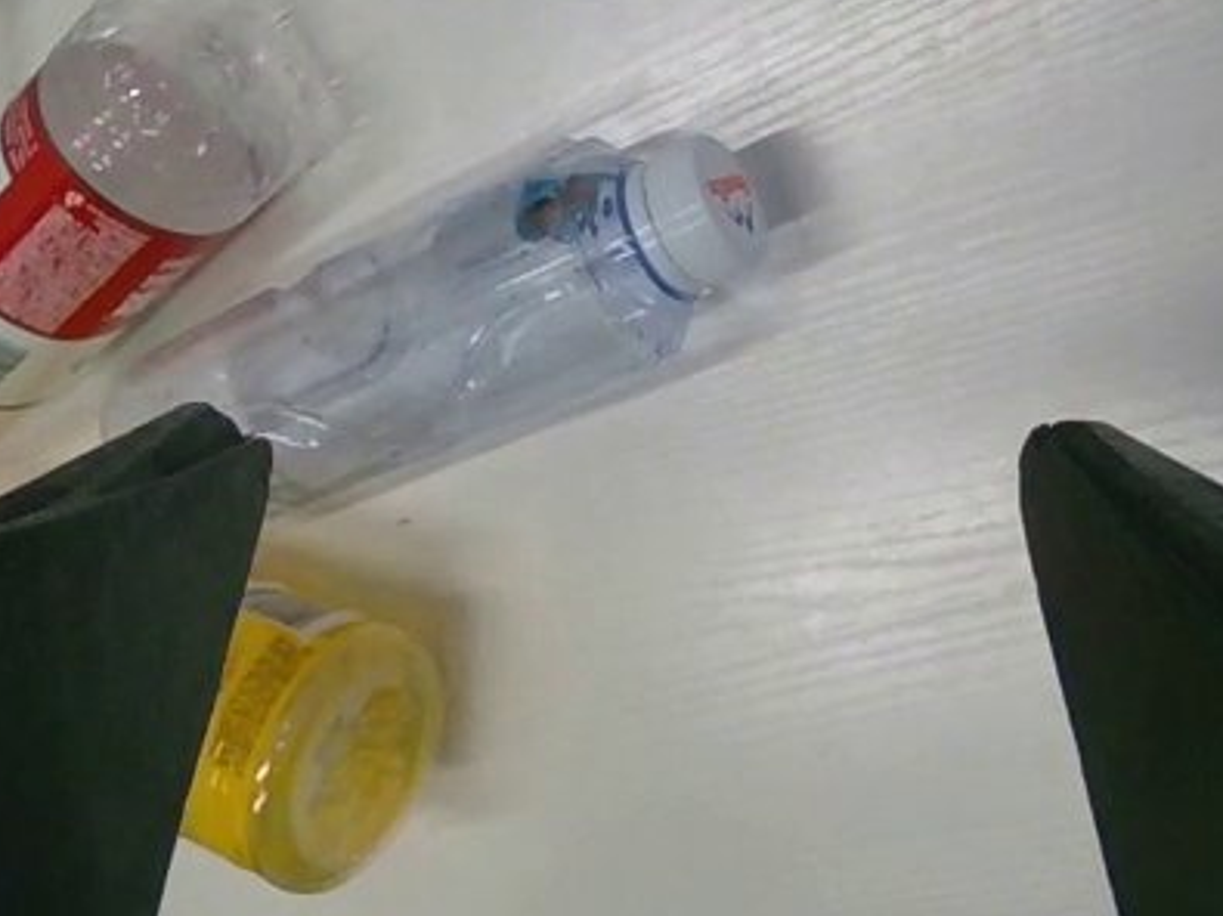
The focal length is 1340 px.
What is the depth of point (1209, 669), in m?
0.10
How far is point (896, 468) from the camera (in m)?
0.31
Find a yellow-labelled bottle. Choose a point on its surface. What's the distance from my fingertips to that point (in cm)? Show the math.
Where the fingertips would meet: pixel (636, 433), depth ≈ 14.9 cm
Yellow-labelled bottle: pixel (326, 710), depth ≈ 32.6 cm
Forward = object depth - fingertip depth = 32.6 - 14.9 = 17.7 cm
Right of the fingertips ≈ -7.9 cm
Down from the fingertips ≈ 9.0 cm
Distance = √(forward² + right² + down²) = √(17.7² + (-7.9)² + 9.0²) = 21.4 cm
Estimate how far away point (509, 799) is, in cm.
37.3
